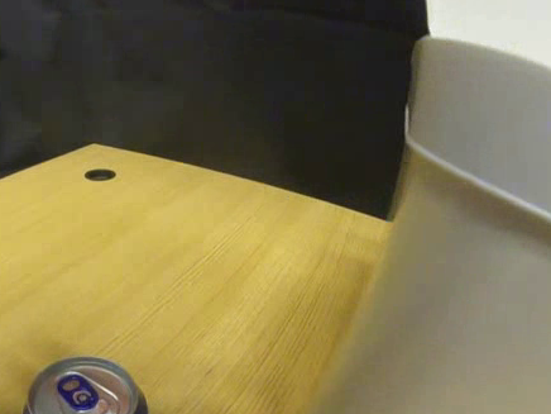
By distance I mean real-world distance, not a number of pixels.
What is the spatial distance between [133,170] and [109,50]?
0.800 ft

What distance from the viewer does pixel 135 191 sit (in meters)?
0.557

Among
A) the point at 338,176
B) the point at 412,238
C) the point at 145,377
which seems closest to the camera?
the point at 412,238

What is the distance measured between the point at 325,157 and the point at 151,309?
0.357 metres

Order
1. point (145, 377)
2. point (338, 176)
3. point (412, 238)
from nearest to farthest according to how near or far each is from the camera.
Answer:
point (412, 238)
point (145, 377)
point (338, 176)

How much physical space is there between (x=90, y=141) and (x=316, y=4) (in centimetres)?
49.7

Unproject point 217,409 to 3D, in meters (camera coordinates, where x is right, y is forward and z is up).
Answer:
(-0.032, 0.265, -0.167)

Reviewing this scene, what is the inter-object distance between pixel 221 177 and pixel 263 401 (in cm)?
42.9

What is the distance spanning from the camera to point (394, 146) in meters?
0.530

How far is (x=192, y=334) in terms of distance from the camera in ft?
1.091

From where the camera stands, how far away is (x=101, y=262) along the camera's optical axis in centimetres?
39.5

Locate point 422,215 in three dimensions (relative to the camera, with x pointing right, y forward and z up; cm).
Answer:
(5.6, 14.4, -0.2)

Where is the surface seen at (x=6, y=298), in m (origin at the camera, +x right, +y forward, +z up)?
(-0.252, 0.314, -0.097)

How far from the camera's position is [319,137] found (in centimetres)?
57.2

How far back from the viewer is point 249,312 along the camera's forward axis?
37.5cm

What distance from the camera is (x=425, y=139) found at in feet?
0.450

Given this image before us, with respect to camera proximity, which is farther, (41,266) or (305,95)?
(305,95)

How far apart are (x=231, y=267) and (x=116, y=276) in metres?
0.125

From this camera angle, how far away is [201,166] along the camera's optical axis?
67.4cm

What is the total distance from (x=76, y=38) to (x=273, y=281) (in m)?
0.561

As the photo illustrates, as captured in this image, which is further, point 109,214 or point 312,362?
point 109,214

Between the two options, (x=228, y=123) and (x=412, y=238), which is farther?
(x=228, y=123)

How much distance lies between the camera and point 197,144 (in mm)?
657
